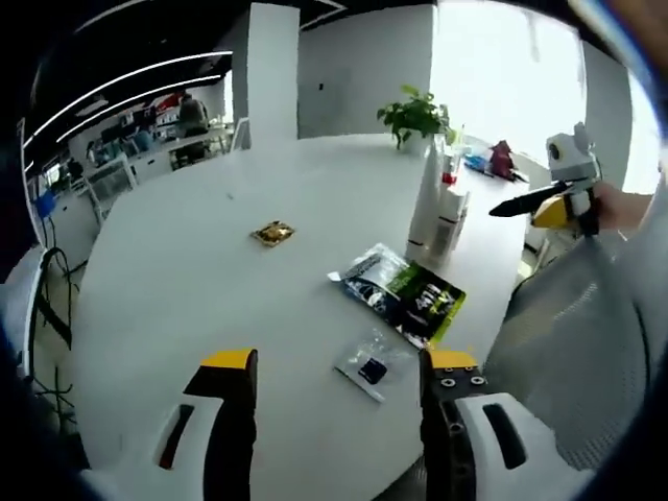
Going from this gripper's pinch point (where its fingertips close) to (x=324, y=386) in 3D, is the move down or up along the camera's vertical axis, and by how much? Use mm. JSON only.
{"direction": "down", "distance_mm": 79}

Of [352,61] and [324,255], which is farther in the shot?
[352,61]

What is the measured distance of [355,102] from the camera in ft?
8.471

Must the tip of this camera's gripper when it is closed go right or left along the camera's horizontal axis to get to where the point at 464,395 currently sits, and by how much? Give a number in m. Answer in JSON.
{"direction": "right", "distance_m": 0.050}

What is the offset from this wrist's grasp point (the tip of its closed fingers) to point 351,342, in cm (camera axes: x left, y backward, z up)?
(-1.6, -9.5, -4.8)

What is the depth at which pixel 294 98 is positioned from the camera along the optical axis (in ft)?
8.090

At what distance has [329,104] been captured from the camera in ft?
9.341

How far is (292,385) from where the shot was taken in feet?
0.583

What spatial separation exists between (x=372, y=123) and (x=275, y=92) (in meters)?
1.368

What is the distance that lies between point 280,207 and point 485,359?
45.5cm

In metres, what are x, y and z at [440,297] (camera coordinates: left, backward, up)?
(-0.136, -0.266, -0.064)

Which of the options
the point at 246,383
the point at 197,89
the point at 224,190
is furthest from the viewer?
the point at 197,89

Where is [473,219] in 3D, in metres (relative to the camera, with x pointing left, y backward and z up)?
(-0.324, -0.457, 0.073)

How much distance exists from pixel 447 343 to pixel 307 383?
0.519ft

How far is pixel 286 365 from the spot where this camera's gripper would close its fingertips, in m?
0.108

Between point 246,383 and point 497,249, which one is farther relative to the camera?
point 497,249

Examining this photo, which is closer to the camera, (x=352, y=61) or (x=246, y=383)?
(x=246, y=383)

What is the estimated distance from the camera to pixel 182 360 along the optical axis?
17.7 cm

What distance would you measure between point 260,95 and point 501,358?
3.079 m

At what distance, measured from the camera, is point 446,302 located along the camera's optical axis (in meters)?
0.260

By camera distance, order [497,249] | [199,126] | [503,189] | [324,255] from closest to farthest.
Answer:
[324,255] < [497,249] < [503,189] < [199,126]

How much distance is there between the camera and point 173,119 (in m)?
2.378

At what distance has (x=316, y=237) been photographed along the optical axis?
0.370m

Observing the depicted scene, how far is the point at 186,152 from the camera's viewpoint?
2.383 meters

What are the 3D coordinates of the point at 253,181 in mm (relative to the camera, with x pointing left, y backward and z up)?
(252, -592, 202)

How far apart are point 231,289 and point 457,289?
0.314 m

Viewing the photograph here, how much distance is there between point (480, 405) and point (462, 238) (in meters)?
0.398
